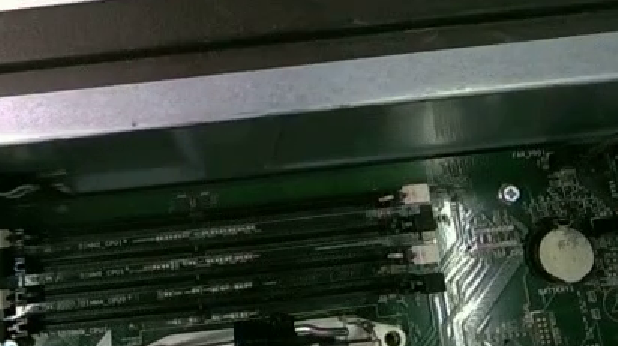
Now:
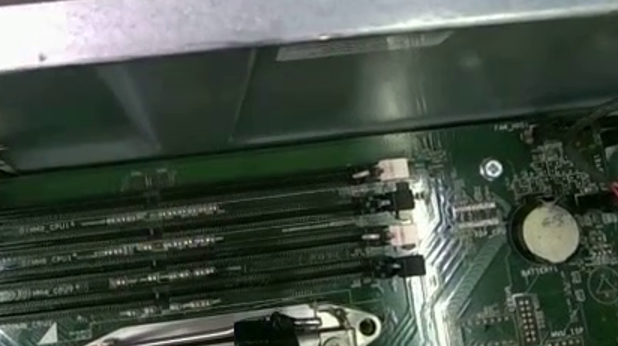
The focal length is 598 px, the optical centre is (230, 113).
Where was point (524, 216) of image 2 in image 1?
[540, 238]
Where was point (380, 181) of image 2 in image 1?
[404, 205]
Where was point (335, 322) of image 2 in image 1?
[362, 334]
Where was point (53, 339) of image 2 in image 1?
[108, 344]
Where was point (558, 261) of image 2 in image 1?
[574, 281]
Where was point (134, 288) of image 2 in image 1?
[180, 299]
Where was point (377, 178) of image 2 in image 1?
[401, 202]
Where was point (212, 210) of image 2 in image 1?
[250, 229]
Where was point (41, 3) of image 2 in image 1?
[133, 84]
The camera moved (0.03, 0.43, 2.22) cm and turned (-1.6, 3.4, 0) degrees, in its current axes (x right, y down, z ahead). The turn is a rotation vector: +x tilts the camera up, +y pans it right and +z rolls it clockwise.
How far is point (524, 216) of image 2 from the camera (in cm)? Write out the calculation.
In image 1: (540, 238)
Lens distortion: small
Without the rotation = (540, 238) rotated by (1.6, -3.4, 0) degrees = (495, 217)
Disparity in x = 495 − 524 = -29 px
Pixels from centre = 495 − 230 = 265 px
Depth = (focal length × move right − pixels from centre × move ahead) ÷ disparity = (598 × 0.03 − 265 × 2.22) ÷ (-29) = (17.94 − 588.3) ÷ (-29) = -570.36 ÷ (-29) = 19.7 cm
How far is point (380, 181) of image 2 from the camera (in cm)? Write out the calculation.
In image 1: (404, 205)
Lens distortion: small
Without the rotation = (404, 205) rotated by (1.6, -3.4, 0) degrees = (366, 187)
Disparity in x = 366 − 380 = -14 px
Pixels from centre = 366 − 230 = 136 px
Depth = (focal length × move right − pixels from centre × move ahead) ÷ disparity = (598 × 0.03 − 136 × 2.22) ÷ (-14) = (17.94 − 301.92) ÷ (-14) = -283.98 ÷ (-14) = 20.3 cm
